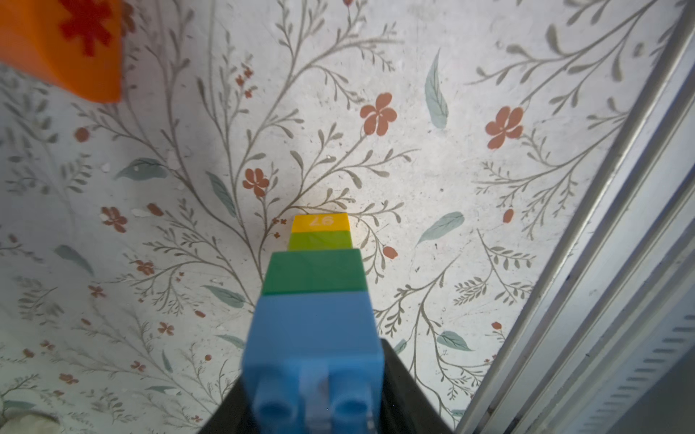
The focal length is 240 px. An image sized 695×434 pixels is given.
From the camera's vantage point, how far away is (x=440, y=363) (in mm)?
197

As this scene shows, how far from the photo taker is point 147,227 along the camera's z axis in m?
0.15

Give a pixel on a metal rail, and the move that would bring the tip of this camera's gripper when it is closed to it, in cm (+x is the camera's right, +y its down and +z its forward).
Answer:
[602, 225], offset (15.6, -4.5, 4.4)

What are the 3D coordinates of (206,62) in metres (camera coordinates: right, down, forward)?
(-0.056, -0.065, 0.110)

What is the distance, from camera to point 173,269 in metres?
0.16

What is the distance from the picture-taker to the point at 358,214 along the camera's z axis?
0.463 feet

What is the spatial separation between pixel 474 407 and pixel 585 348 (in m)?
0.10

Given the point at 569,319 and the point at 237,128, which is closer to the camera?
the point at 237,128

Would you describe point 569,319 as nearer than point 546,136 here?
No

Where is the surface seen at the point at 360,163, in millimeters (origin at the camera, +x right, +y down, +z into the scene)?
(15, -26, 128)

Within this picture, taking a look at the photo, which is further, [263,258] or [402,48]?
[263,258]

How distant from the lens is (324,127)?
0.12 meters

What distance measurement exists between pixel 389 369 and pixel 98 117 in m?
0.17

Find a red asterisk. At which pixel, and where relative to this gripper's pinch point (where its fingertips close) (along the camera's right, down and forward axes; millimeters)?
(88, 23), offset (-93, -119, -3)

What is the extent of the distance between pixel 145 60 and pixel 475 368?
288mm

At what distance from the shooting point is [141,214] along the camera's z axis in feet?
0.48

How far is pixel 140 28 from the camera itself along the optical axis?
10.6cm

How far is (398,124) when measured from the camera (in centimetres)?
11.9

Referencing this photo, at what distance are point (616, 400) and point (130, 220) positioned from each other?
15.75 inches
